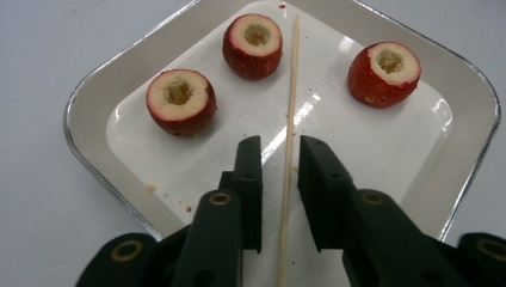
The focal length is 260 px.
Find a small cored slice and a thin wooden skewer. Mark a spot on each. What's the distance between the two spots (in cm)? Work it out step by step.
Small cored slice: pixel (179, 96), depth ≈ 11.7 cm
Thin wooden skewer: pixel (287, 183), depth ≈ 11.3 cm
Gap across the image ≈ 6.2 cm
Depth gap = 11.7 − 11.3 = 0.4 cm
Distance = √(gap across the image² + depth gap²) = √(6.2² + 0.4²) = 6.2 cm
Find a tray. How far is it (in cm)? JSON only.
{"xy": [409, 146], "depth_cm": 12.3}
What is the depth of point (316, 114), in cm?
12.8
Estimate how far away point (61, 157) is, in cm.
11.7
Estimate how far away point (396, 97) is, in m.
0.12
